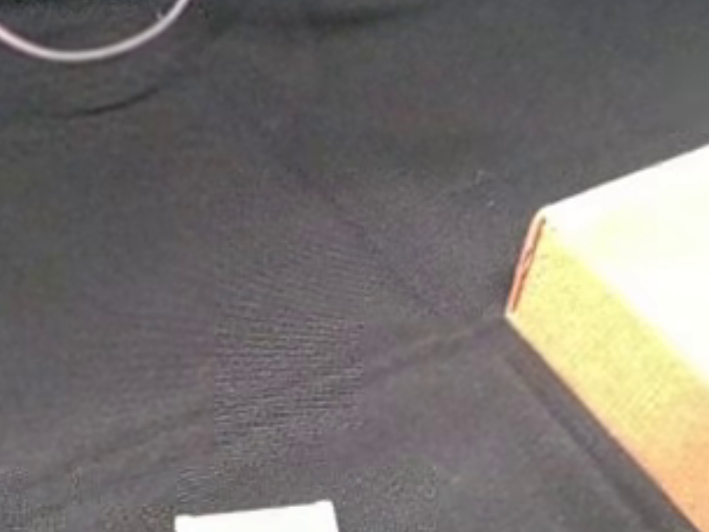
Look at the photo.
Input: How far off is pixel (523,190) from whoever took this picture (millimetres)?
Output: 309
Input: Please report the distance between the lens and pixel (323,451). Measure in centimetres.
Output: 23.0
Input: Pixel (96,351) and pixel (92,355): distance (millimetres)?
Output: 2
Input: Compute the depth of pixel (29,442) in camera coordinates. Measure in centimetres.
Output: 21.9
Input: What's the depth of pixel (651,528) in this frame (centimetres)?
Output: 22.7
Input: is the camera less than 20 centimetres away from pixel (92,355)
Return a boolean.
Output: False
